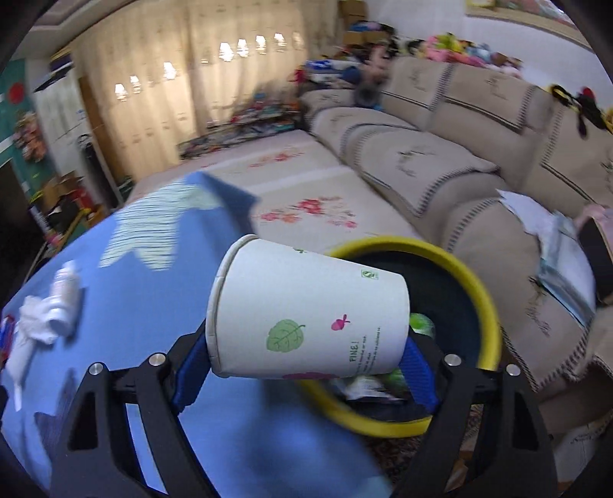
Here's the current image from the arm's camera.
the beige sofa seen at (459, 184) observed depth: 731mm
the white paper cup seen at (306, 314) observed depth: 90mm
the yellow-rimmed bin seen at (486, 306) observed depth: 201mm
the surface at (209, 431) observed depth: 117mm
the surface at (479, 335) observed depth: 194mm
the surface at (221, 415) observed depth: 127mm
